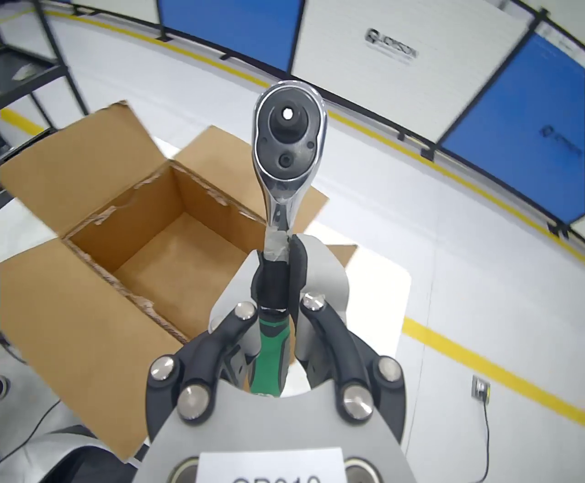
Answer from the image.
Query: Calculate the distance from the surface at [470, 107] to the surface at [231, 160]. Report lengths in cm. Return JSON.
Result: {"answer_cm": 219}
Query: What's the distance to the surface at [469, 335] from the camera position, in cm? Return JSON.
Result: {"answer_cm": 123}
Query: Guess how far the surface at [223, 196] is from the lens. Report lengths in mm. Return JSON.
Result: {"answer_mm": 423}
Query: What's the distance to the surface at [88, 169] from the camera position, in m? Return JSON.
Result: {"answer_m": 0.34}
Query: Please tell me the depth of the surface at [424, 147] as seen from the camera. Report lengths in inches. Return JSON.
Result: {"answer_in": 82}
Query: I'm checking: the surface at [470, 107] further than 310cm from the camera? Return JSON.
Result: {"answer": false}
